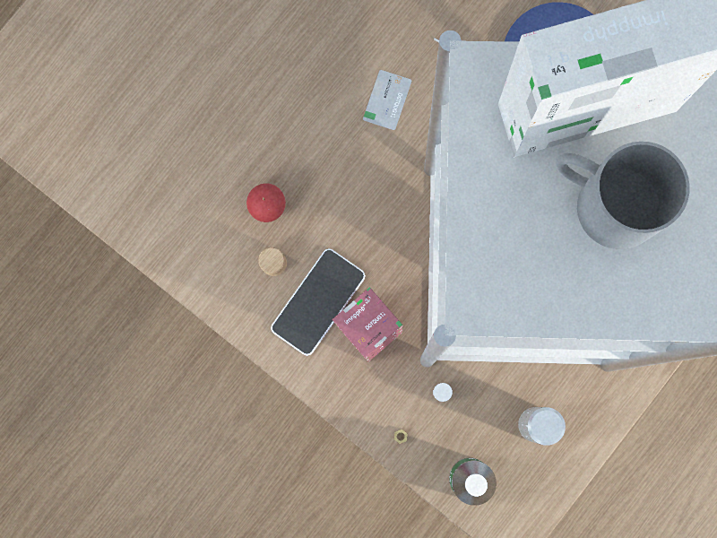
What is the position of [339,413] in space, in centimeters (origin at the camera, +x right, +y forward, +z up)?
(-3.0, 177.5, -22.2)

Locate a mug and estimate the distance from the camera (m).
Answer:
(628, 193), 1.144 m

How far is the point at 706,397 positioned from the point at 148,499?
121.5 centimetres

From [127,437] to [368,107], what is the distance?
105.2 cm

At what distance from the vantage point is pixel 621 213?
44.96 inches

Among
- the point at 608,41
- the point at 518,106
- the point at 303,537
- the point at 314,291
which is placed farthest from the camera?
the point at 303,537

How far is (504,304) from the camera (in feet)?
3.739

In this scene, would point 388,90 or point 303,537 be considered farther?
point 303,537

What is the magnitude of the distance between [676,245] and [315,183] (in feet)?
2.574

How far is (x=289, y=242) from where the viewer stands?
1.808m

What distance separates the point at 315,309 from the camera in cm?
178.7

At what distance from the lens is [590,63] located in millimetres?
938

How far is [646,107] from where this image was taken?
1.089 meters

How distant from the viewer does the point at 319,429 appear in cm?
249.5

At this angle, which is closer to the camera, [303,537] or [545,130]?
[545,130]

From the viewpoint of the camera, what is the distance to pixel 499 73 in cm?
116.6

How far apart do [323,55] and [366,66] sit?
0.070 meters

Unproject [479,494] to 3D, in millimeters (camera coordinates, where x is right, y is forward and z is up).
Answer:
(169, 1611, -313)
